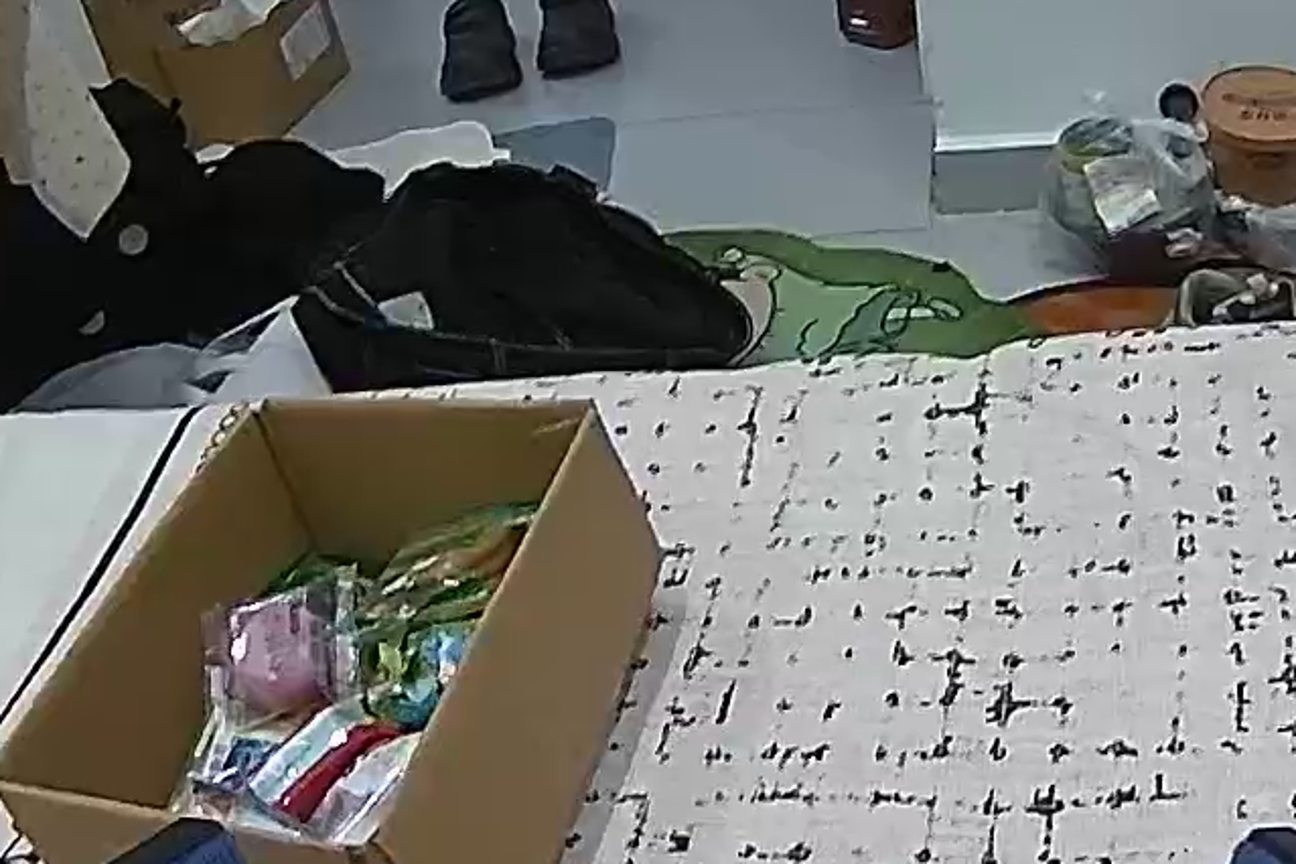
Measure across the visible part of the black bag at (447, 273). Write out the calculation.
Actual span ≈ 35.6 cm
Opposite edges: (311, 283), (689, 258)
Span in pixels = √((689 − 311)² + (283 − 258)²) = 379 px
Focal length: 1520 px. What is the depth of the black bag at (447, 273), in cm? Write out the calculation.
Depth = focal length × actual span ÷ span in pixels = 1520 × 35.6 ÷ 379 = 142.8 cm
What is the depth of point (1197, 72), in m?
1.516
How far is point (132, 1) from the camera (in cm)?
199.3
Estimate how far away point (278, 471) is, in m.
0.597
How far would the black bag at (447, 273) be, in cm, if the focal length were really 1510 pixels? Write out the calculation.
Depth = focal length × actual span ÷ span in pixels = 1510 × 35.6 ÷ 379 = 141.8 cm
